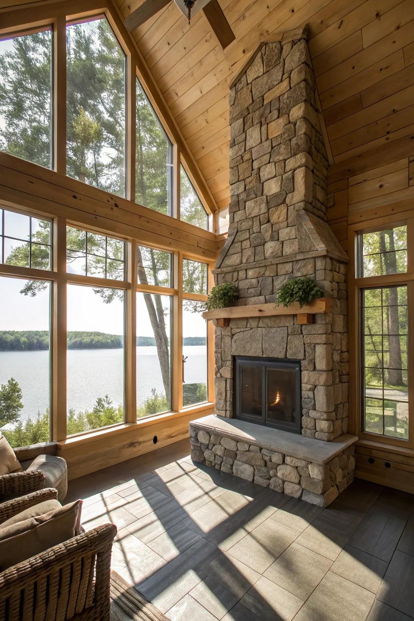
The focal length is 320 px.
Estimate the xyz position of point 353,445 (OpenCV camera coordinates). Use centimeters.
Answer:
(169, 156, 374)

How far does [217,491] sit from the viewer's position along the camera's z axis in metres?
3.44

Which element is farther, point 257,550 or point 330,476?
point 330,476

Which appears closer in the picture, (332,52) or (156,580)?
(156,580)

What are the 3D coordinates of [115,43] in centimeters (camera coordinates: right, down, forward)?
(-134, -390, 473)

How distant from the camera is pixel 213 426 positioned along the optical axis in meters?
4.07

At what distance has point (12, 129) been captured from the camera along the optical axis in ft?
11.8

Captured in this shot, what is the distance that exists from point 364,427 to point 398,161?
3085mm

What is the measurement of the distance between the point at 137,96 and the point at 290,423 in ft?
17.3

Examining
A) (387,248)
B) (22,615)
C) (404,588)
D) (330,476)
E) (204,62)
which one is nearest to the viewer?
(22,615)

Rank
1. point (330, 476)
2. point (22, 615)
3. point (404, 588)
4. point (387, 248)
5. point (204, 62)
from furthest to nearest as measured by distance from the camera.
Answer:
point (204, 62) → point (387, 248) → point (330, 476) → point (404, 588) → point (22, 615)

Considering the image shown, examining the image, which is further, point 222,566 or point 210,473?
point 210,473

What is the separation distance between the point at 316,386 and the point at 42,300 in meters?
3.27

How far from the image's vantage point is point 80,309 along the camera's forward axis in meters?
4.14

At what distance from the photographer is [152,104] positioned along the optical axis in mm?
5293

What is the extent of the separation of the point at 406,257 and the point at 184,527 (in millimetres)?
3550

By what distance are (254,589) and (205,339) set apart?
162 inches

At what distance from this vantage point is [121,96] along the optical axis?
15.8 feet

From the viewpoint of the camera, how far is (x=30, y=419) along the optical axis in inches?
141

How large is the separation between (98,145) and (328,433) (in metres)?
4.68

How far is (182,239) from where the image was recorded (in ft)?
18.0

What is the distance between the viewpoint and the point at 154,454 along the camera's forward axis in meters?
4.55

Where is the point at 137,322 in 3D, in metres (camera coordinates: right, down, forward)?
(-1.03, 0.18, 4.80)
